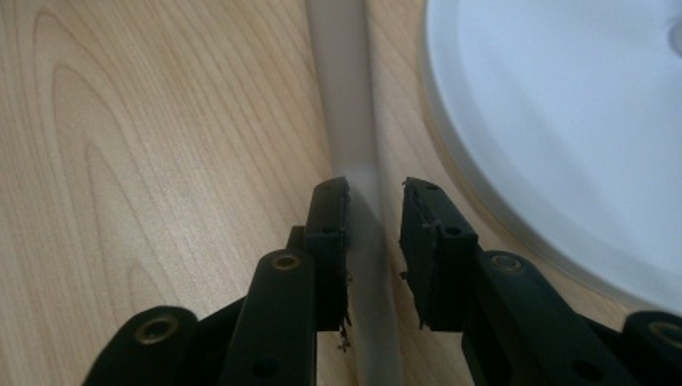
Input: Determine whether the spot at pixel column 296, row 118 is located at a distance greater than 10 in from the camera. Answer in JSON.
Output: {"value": false}
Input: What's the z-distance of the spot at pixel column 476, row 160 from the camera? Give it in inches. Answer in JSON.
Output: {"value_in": 4.8}
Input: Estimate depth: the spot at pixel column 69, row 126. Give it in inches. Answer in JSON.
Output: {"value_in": 5.3}
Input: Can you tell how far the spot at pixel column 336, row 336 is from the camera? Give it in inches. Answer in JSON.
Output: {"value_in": 3.8}
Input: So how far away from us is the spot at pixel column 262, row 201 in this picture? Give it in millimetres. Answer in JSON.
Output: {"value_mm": 129}
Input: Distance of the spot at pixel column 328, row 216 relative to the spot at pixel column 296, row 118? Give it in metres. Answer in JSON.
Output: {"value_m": 0.068}
